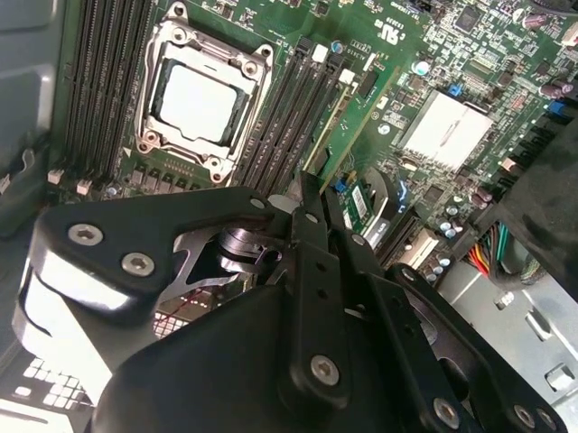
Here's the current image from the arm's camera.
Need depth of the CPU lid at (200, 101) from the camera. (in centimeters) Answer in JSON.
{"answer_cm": 23.1}
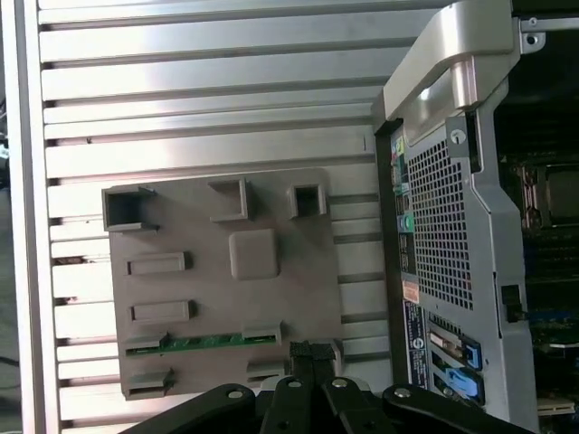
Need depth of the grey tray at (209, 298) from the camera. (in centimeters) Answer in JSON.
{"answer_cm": 34.5}
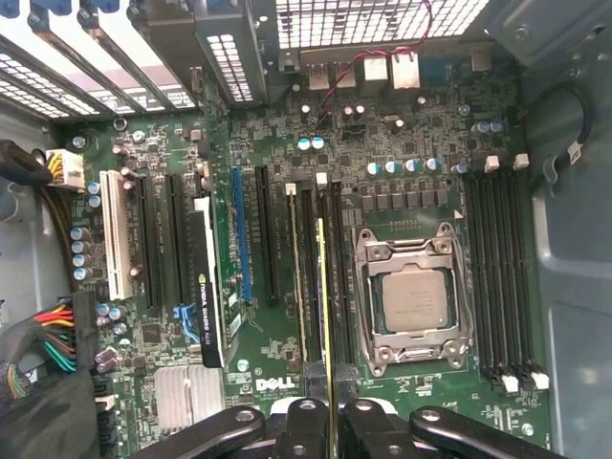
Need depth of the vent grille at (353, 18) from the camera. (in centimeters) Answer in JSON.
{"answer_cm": 20.0}
